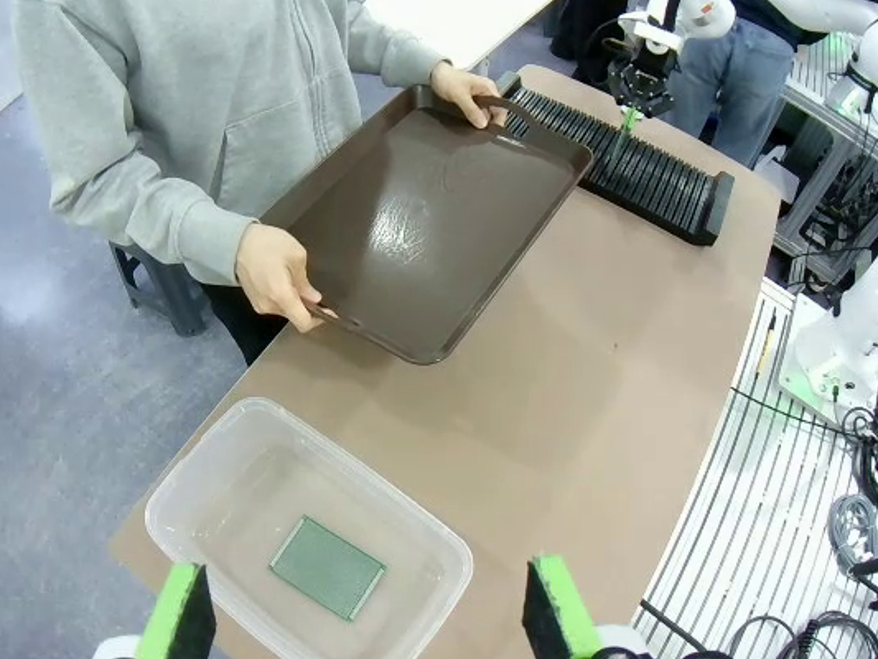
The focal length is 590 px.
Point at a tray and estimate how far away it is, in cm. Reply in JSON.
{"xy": [425, 216], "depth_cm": 69.5}
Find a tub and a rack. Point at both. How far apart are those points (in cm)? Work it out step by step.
Tub: at (229, 496), depth ≈ 72.1 cm
Rack: at (631, 144), depth ≈ 95.4 cm
Gap in the image plane ≈ 87.8 cm
Depth gap = 95.4 - 72.1 = 23.3 cm
Total distance = sqrt(gap in the image plane^2 + depth gap^2) = sqrt(87.8^2 + 23.3^2) = 90.8 cm
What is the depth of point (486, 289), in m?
0.637
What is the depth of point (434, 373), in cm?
79.0
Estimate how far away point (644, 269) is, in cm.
85.5
